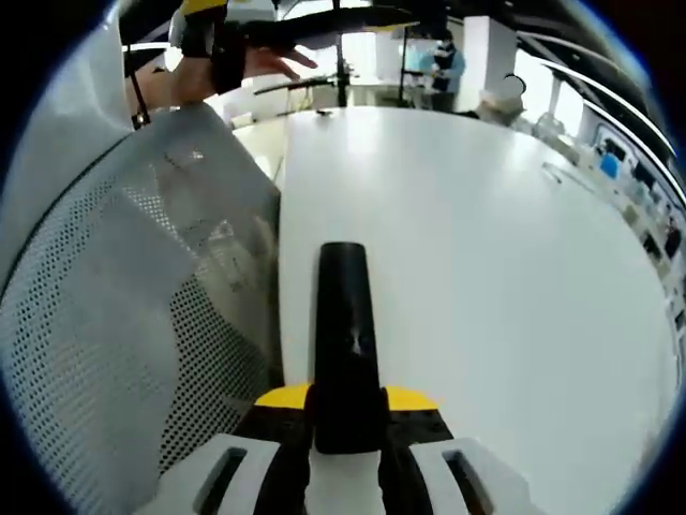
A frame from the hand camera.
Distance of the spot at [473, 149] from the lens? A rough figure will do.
Around 363 millimeters
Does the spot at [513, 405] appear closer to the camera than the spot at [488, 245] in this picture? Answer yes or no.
Yes
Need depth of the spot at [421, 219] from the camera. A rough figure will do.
Around 217 millimeters
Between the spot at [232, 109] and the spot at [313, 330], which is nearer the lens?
The spot at [313, 330]
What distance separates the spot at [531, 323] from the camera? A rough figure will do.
Around 142 millimeters
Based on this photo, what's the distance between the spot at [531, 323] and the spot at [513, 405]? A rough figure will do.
Around 73 millimeters
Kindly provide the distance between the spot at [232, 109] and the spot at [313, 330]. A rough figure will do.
Around 4265 millimeters
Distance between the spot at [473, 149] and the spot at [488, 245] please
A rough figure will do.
Around 314 millimeters
